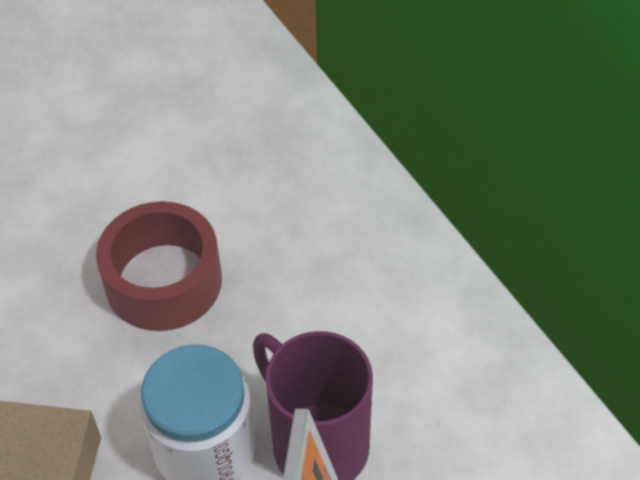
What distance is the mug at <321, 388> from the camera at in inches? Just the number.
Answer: 34.9
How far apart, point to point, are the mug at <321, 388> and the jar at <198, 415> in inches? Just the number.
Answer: 4.9
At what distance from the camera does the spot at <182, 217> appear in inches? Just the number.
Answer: 37.9
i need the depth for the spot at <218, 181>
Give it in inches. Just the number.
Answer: 41.2
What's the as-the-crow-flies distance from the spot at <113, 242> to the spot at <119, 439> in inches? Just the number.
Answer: 6.5
